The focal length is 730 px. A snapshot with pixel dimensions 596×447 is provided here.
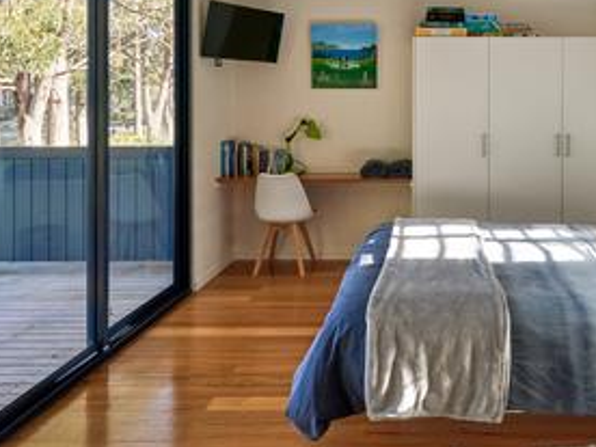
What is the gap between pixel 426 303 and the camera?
265 cm

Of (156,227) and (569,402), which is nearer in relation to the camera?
(569,402)

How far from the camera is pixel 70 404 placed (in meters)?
3.39

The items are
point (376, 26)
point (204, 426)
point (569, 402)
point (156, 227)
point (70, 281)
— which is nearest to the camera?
point (569, 402)

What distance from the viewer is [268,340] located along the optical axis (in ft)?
13.6

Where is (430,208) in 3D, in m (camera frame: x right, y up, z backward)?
(1.03, 0.12, -5.52)

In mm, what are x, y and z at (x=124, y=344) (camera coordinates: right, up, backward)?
(-904, -643, -4179)

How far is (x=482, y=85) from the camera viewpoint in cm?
530

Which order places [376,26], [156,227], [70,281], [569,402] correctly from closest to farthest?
[569,402], [70,281], [156,227], [376,26]

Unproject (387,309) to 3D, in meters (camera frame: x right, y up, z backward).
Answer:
(0.33, -0.31, -2.65)

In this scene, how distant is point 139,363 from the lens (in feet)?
12.7

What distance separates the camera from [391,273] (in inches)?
122

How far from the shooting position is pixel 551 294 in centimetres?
276

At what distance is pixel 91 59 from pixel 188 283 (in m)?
1.89

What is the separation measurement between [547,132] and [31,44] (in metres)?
3.57

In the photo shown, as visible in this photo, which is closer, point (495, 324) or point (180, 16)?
point (495, 324)

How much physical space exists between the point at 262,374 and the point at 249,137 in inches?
115

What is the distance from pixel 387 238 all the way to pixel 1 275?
1.83 metres

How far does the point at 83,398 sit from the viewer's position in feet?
11.3

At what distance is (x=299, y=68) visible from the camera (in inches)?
237

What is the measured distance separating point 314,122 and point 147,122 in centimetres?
176

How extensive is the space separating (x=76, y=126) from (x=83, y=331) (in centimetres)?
101

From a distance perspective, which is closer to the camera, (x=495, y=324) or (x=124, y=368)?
(x=495, y=324)
